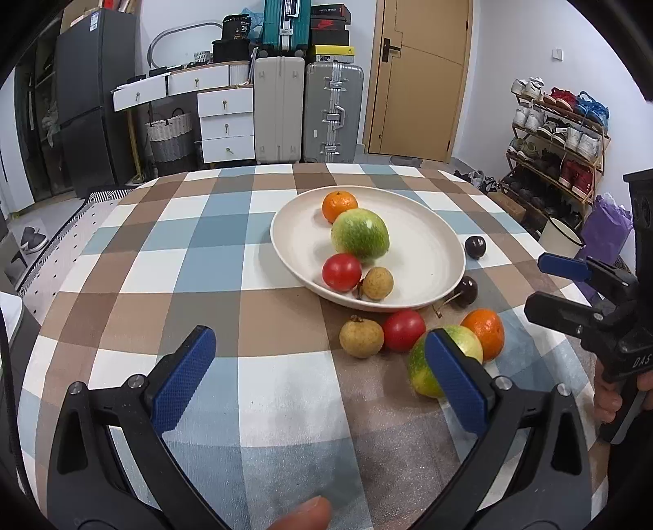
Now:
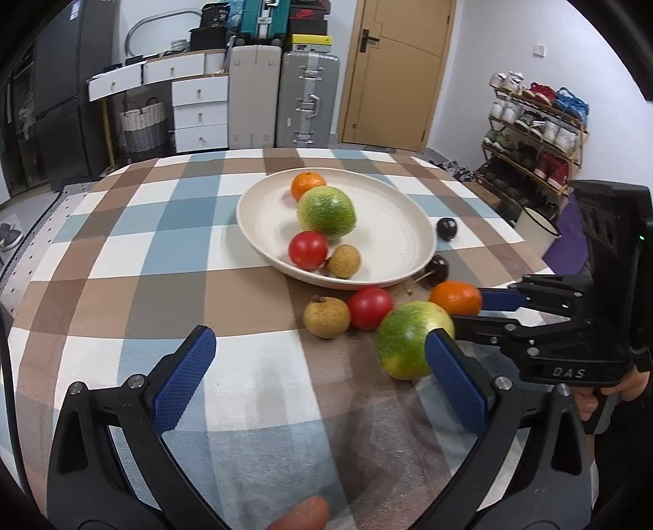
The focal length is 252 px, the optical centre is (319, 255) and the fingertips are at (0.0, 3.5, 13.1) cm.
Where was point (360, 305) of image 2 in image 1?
[394, 328]
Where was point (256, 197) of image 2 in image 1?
[288, 217]
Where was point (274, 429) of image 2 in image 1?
[305, 446]
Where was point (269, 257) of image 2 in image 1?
[302, 278]
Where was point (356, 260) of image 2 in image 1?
[389, 282]
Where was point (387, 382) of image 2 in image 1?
[415, 401]
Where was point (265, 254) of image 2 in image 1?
[298, 275]
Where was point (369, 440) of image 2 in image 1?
[395, 457]
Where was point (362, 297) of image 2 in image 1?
[395, 320]
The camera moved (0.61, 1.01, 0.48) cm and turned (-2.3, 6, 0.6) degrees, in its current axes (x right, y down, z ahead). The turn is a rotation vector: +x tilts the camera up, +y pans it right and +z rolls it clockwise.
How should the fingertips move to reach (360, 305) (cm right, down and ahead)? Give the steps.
Same point in image 1: (394, 328)
Lens distortion: too large to triangulate
Estimated depth ≈ 17.2 cm
Right of the camera = (x - centre x) · depth / focal length = (360 - 319) · 17.2 / 252 = 2.8 cm
Down from the camera = (y - centre y) · depth / focal length = (305 - 255) · 17.2 / 252 = 3.4 cm
Offset = (right, down, depth) - fingertips = (2.8, 3.4, 17.2) - (0.0, 3.5, 13.1) = (2.8, -0.1, 4.1) cm
Between the fingers? no
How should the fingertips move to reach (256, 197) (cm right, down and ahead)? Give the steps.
Same point in image 1: (288, 217)
Lens distortion: small
With the camera's turn undone = (288, 217) rotated by (2.3, -6, -0.6) degrees = (260, 206)
Shift in y = 206 - 197 = 9 px, too small to triangulate
Estimated depth ≈ 26.8 cm
Right of the camera ≈ -7.0 cm
Down from the camera ≈ -6.4 cm
Offset = (right, down, depth) - fingertips = (-7.0, -6.4, 26.8) - (0.0, 3.5, 13.1) = (-7.0, -9.9, 13.7) cm
Between the fingers? no
